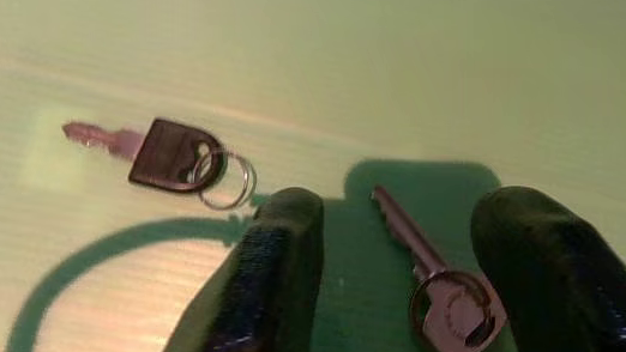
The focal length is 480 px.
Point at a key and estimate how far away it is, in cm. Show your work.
Pixel: (166, 156)
Edges: (64, 131), (224, 168)
Size in the image = √((224 − 64)² + (168 − 131)²) = 164 px
Actual size ≈ 4.5 cm
Depth = focal length × actual size / size in the image = 480 × 4.5 / 164 = 13.2 cm
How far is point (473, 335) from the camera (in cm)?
12.1
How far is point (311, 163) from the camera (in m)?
0.143
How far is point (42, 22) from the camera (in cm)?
14.5
